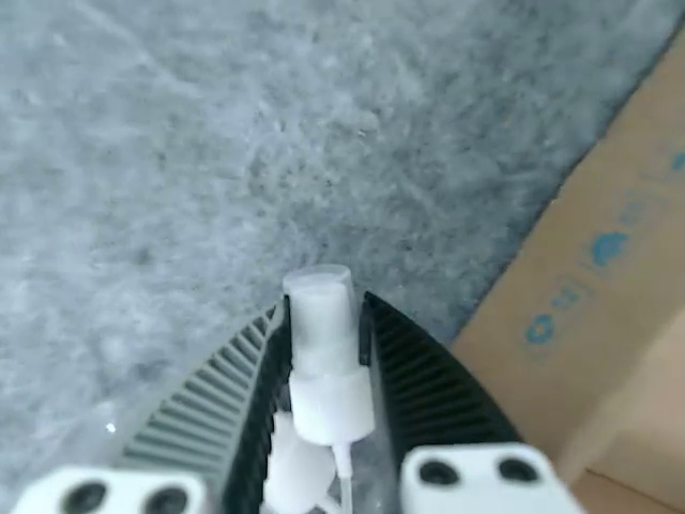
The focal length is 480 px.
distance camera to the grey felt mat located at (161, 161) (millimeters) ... 132
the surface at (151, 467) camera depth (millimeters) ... 79
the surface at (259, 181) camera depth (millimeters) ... 136
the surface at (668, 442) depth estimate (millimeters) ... 159
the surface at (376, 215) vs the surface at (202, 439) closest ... surface at (202, 439)
